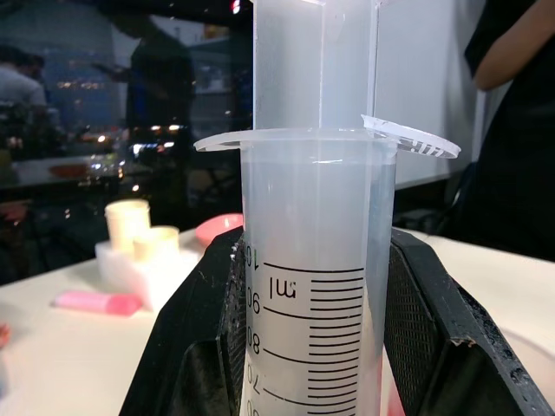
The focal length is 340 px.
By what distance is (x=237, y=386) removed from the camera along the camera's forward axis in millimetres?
70

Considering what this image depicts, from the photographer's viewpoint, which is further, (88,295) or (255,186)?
(88,295)

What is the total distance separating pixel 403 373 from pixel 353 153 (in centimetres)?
4.9

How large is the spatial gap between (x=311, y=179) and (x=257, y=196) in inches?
0.54

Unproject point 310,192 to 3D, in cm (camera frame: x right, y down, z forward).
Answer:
(0.7, -0.4, 7.4)

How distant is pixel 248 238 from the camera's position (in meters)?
0.083

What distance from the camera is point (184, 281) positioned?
7.4 cm

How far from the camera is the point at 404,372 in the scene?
0.240ft

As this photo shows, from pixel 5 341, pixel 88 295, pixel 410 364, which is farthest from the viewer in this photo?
pixel 88 295

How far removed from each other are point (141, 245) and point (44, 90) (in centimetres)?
74.0

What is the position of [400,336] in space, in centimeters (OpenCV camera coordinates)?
(2.7, 2.9, 7.6)

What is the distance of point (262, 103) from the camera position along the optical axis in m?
0.081

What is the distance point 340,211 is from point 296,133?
1.9cm

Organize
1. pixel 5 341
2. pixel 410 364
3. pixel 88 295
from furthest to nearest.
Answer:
pixel 88 295 → pixel 5 341 → pixel 410 364

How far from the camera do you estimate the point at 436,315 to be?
2.42 inches

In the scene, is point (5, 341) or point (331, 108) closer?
point (331, 108)

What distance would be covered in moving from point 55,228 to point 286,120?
3.469 feet

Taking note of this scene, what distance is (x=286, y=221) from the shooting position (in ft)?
0.247

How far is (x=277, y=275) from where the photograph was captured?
0.077 meters

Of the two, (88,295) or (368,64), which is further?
(88,295)

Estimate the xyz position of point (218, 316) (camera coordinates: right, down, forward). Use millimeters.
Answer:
(-11, 20, 64)

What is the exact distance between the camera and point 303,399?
0.261 ft

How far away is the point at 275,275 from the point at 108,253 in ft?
1.559
